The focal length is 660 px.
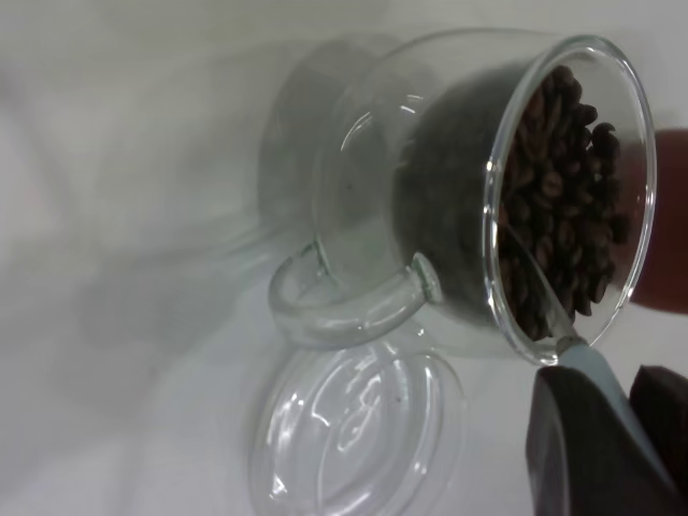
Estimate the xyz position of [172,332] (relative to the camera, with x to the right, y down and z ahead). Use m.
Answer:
(-0.051, 0.019, 0.190)

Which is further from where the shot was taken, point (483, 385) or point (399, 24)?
point (483, 385)

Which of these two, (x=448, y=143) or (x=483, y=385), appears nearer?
(x=448, y=143)

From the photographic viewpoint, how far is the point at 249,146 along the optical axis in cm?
19.8

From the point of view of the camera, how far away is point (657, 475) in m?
0.092

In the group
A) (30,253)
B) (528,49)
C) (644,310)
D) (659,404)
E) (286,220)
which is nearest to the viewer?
(659,404)

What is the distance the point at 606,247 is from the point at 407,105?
82 millimetres

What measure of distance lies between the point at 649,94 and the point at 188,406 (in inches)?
12.23

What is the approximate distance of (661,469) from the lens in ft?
0.310

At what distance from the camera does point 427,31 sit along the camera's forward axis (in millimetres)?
243

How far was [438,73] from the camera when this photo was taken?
0.796ft

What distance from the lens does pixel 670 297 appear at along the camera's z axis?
318mm

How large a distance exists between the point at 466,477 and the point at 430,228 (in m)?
0.174

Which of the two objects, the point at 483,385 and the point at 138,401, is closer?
the point at 138,401

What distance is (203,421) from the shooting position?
0.202m

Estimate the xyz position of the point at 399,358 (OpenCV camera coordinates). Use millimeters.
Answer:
(19, 36, 257)

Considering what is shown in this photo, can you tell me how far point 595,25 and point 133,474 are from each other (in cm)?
28.4

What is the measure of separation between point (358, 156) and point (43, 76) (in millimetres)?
99

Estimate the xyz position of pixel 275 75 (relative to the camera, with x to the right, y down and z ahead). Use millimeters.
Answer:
(-23, -58, 201)

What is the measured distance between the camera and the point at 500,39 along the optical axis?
274mm

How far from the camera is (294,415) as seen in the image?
226 mm

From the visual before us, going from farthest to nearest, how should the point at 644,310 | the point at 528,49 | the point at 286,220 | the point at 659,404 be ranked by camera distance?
the point at 644,310
the point at 528,49
the point at 286,220
the point at 659,404

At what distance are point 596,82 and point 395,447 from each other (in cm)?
15.7
